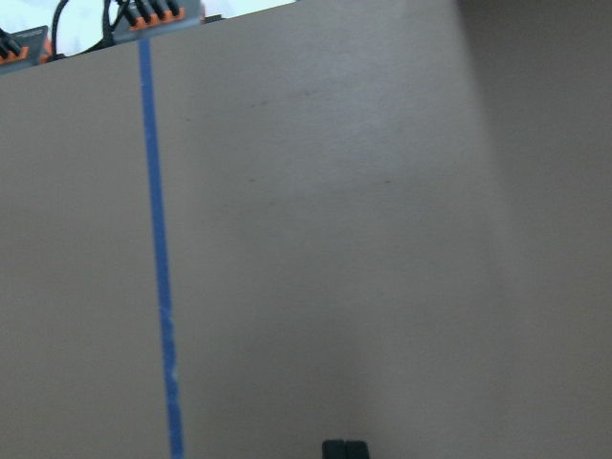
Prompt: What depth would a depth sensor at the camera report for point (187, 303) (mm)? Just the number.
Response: 324

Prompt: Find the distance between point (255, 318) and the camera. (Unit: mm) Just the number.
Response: 315

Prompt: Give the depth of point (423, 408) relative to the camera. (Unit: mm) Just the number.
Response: 291

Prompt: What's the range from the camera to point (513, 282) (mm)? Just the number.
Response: 296

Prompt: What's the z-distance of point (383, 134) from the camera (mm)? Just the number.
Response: 325

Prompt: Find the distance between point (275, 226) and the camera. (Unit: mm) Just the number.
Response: 325

